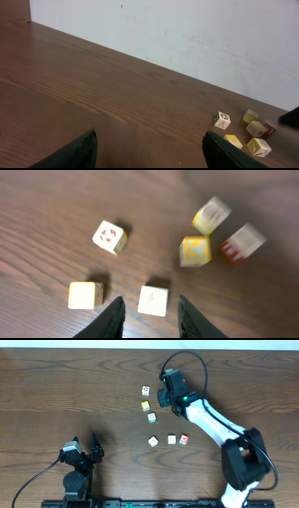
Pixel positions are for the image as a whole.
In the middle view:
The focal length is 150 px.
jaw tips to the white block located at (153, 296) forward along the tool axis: 2.4in
